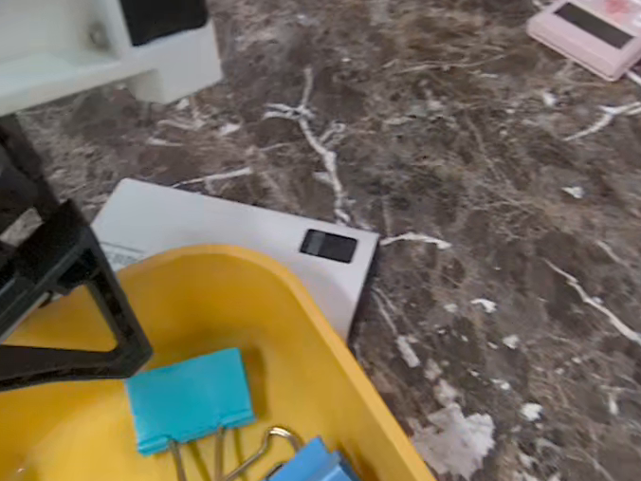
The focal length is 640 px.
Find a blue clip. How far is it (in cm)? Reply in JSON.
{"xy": [192, 399], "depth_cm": 28.6}
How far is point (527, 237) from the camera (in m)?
0.377
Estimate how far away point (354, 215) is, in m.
0.381
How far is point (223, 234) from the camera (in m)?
0.331
